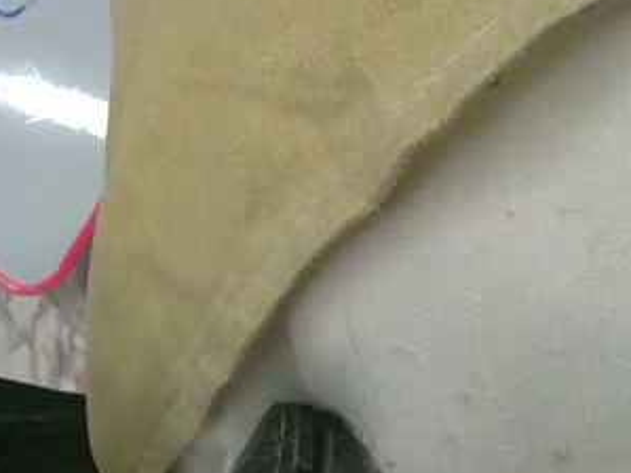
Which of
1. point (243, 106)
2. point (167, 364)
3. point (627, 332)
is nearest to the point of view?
point (627, 332)

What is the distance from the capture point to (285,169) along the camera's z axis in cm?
12.2

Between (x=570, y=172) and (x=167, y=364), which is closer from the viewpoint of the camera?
(x=570, y=172)

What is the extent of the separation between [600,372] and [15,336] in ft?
1.624

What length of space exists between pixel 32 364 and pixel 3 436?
1.161 ft

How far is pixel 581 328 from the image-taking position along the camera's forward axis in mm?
100

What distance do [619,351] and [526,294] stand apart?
0.013 m

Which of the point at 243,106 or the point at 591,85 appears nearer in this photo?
the point at 591,85

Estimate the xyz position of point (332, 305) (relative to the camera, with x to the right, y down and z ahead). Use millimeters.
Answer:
(2, 10, 125)

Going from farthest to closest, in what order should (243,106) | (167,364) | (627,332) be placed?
1. (167,364)
2. (243,106)
3. (627,332)

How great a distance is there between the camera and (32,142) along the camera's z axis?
47.1 centimetres

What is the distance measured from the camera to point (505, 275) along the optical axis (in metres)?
0.106

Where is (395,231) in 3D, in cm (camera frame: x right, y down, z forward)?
(1.0, 0.0, 11.5)

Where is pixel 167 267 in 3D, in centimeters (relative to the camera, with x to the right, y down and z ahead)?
(-2.3, 0.5, 14.6)

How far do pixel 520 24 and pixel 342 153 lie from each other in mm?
28

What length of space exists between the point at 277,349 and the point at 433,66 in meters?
0.053

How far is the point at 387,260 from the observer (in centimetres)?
11.7

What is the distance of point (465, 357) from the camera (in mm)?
110

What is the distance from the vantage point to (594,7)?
94 millimetres

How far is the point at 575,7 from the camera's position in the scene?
0.094 meters

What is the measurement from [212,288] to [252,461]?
3.2 centimetres

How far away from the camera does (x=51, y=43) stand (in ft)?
1.518

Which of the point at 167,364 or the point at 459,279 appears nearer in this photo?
the point at 459,279
